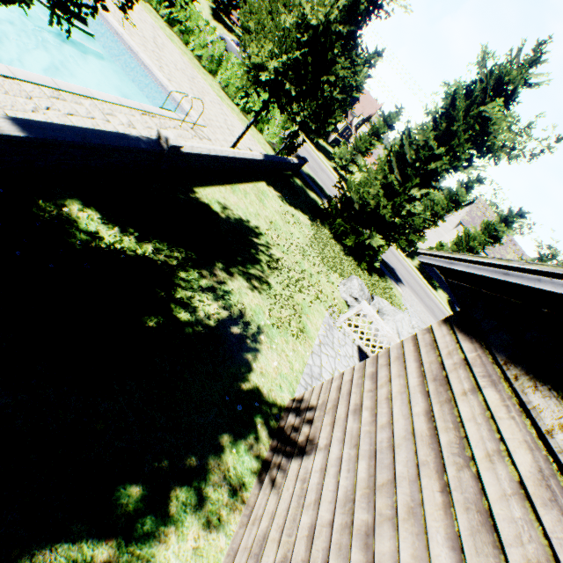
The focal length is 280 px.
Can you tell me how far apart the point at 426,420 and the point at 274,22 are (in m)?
10.6

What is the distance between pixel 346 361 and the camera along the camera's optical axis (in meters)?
8.22

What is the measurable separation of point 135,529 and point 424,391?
11.2 feet

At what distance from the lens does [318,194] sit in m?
18.6

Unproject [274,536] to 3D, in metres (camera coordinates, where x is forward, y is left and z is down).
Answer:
(3.04, 0.08, 2.75)

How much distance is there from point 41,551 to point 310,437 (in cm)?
295

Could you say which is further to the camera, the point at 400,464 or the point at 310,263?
the point at 310,263

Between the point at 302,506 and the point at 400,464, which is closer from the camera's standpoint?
the point at 400,464

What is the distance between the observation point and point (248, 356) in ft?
18.1

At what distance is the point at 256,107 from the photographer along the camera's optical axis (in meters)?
16.4

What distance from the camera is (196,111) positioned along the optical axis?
38.1 ft

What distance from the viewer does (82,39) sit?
422 inches

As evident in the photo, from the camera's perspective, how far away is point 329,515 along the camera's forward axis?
2.75 meters

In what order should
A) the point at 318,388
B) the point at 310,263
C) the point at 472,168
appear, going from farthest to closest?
the point at 472,168 > the point at 310,263 > the point at 318,388

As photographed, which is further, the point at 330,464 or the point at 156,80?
the point at 156,80

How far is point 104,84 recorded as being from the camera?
34.7ft

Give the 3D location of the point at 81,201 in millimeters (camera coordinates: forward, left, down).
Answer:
(4844, 3444, -1385)

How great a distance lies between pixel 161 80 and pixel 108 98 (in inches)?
188

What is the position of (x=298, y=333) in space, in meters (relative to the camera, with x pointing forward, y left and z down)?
(7.27, -0.44, 1.35)

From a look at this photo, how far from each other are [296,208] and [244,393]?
10.3 meters

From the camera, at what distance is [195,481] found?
3.56 m

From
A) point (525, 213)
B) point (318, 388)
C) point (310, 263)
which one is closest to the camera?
point (318, 388)

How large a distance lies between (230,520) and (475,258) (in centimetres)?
452
